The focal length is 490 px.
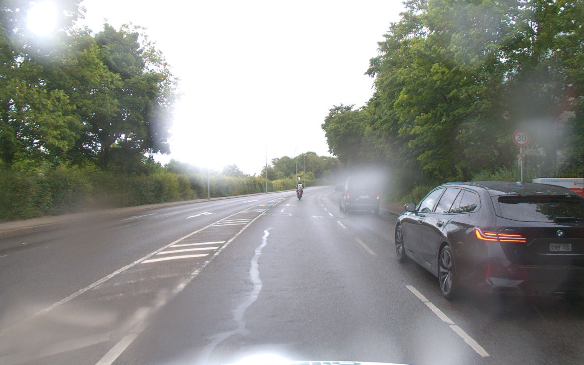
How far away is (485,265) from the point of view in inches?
204

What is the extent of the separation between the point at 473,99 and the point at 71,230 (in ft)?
52.7

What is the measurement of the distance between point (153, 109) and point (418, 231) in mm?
26843

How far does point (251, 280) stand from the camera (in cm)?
710

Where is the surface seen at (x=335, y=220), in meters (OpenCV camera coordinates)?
(1.39, 1.41, 17.65)

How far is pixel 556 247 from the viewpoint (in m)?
5.10

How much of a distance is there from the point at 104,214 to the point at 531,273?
2219 cm

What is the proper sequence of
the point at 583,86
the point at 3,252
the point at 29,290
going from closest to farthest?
the point at 29,290 → the point at 3,252 → the point at 583,86

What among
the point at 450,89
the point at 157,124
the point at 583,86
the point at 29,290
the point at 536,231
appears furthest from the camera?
the point at 157,124

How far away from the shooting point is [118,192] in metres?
30.7

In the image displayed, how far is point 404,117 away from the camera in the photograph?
82.2ft

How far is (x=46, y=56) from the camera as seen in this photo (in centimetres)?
2259

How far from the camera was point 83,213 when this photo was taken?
2375 centimetres

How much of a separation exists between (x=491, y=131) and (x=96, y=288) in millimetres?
17271

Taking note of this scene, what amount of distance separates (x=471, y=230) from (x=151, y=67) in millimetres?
35726

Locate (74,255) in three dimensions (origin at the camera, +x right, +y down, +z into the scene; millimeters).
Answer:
(-4314, 1413, 9520)

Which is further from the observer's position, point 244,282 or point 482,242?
point 244,282

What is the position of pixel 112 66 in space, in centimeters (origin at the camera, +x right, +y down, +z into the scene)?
(-1135, -665, 3031)

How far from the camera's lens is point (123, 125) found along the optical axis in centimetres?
2960

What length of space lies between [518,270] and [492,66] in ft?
51.6

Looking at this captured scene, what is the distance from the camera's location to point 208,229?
14282 mm

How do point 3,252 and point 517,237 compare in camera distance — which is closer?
point 517,237

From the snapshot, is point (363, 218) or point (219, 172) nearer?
point (363, 218)
